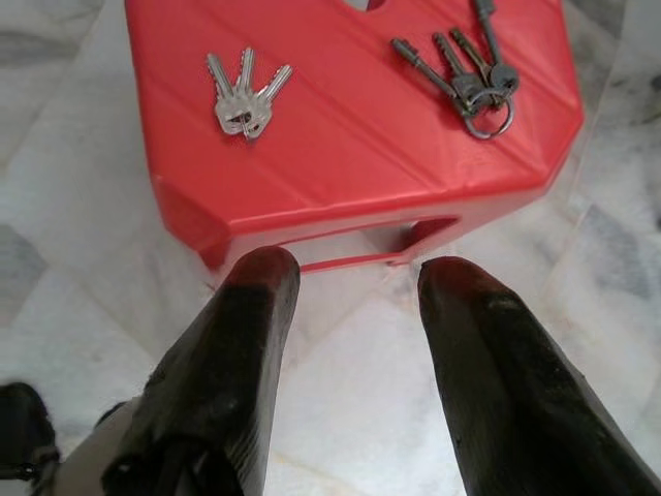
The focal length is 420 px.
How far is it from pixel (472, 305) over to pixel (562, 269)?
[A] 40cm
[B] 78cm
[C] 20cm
[B] 78cm
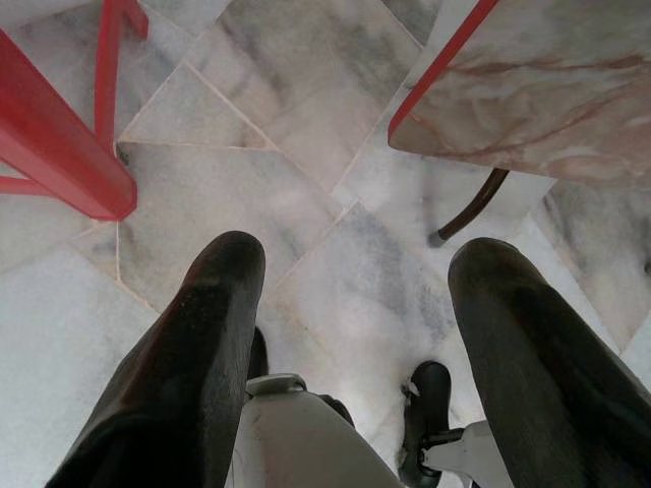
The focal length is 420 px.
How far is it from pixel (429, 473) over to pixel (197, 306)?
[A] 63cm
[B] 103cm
[A] 63cm
